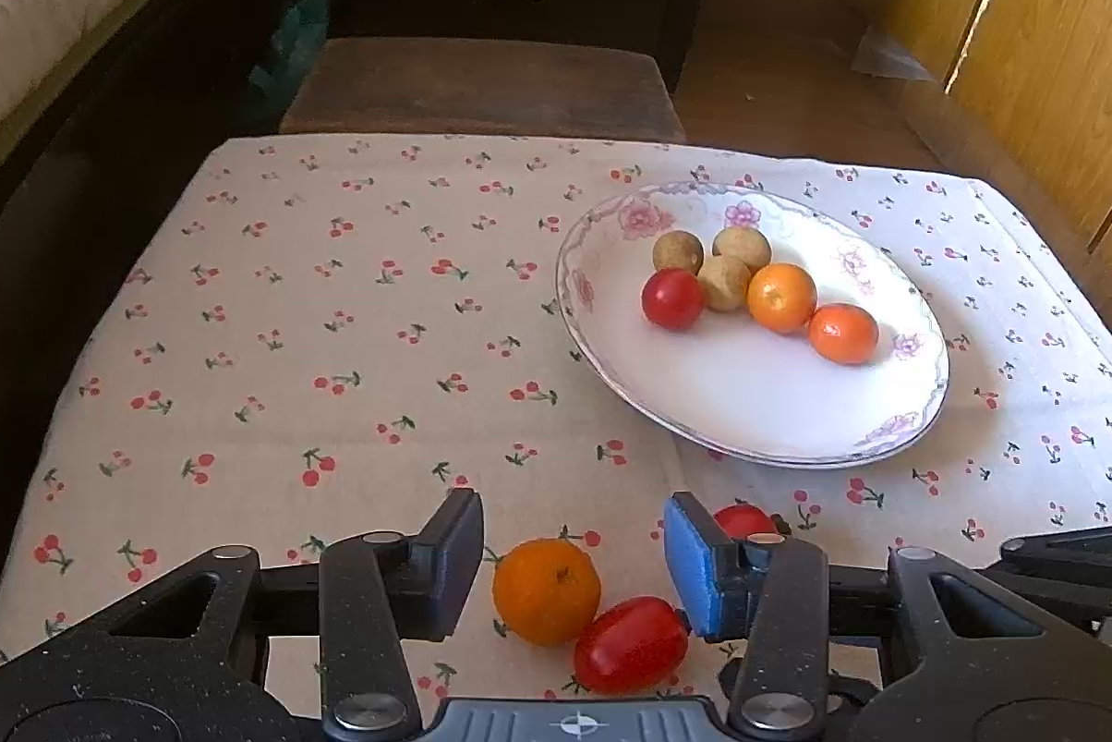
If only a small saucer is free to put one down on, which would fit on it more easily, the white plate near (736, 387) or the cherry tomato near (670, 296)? the cherry tomato
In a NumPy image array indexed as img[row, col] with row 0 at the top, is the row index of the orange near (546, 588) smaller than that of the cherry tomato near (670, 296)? no
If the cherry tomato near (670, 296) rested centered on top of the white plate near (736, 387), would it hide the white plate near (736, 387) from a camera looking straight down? no
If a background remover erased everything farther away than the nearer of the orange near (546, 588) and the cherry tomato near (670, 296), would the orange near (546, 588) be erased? no
